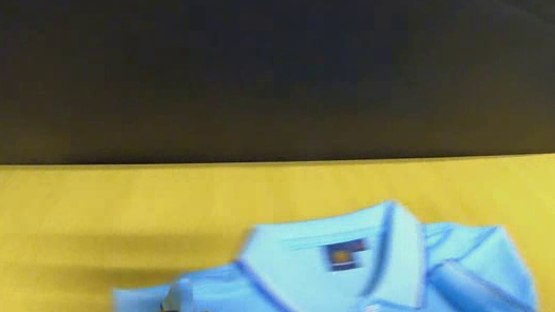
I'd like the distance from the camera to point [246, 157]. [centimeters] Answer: Looks like 32.8 cm.
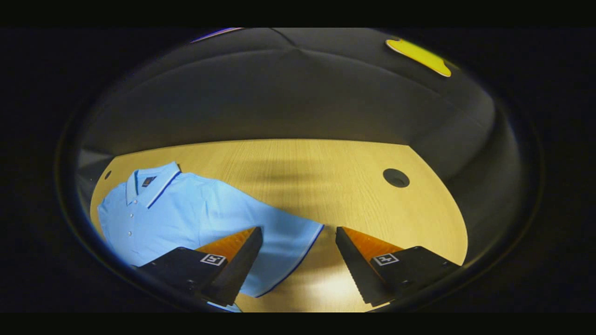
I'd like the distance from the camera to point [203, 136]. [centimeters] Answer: Looks like 27.4 cm.
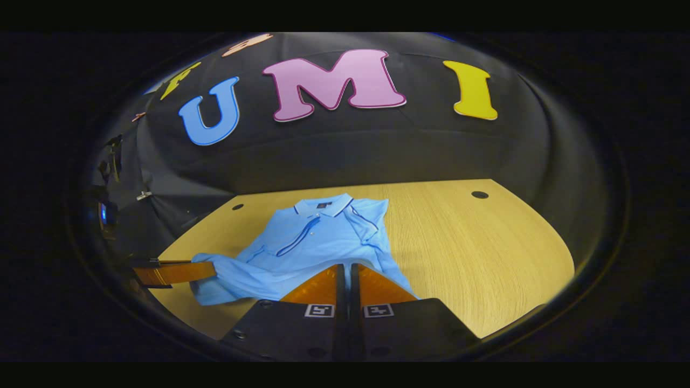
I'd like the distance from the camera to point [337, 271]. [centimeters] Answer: Looks like 12.9 cm.
